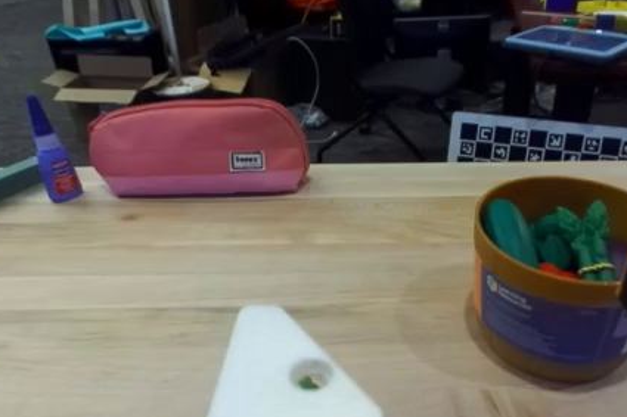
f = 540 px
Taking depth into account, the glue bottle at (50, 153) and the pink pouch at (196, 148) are 16.3 centimetres apart.
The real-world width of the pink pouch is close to 10.3 centimetres.
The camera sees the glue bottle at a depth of 58.4 centimetres.
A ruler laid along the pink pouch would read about 23.4 centimetres.
